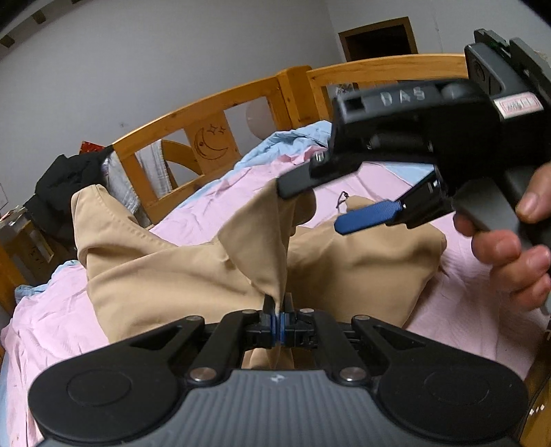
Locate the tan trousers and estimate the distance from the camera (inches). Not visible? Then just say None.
x=193, y=274, 6.4 inches
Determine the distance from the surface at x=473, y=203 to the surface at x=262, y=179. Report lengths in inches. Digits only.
19.8
